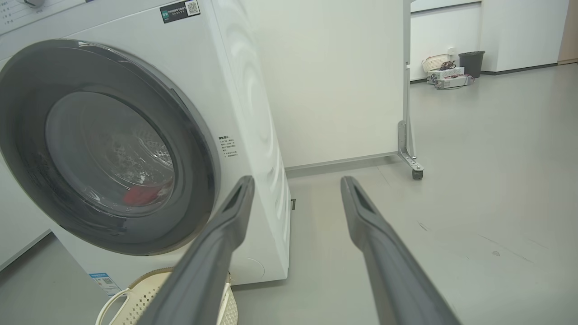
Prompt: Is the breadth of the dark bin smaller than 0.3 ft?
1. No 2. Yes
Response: 1. No

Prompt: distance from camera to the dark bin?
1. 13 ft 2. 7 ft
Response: 2. 7 ft

